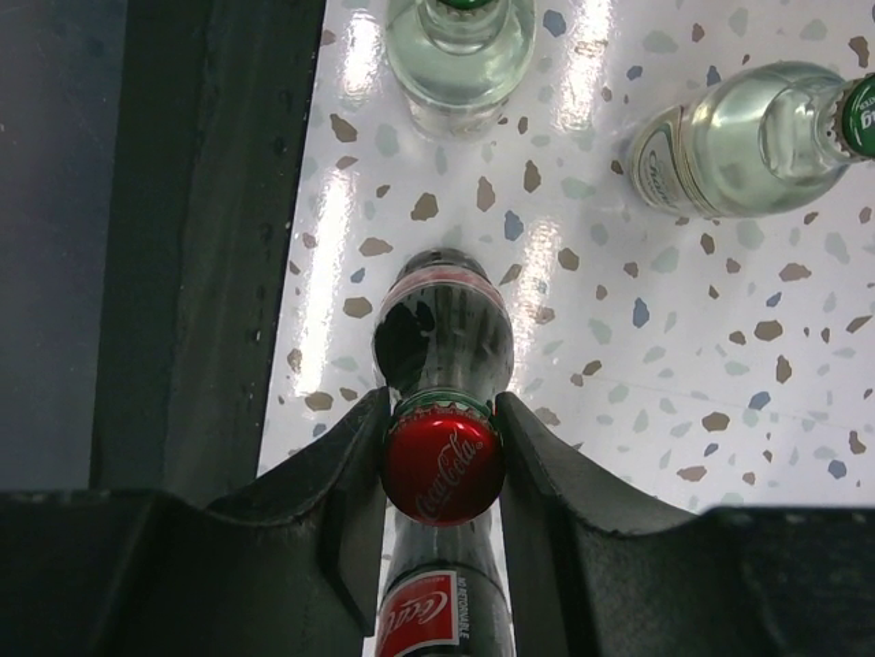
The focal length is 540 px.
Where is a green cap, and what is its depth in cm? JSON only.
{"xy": [852, 110], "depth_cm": 17.2}
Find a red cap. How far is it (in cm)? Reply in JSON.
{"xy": [445, 457], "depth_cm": 10.8}
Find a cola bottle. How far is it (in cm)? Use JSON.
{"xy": [442, 336], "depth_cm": 17.5}
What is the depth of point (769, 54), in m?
0.322
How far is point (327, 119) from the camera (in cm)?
32.9
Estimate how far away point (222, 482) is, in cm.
37.6
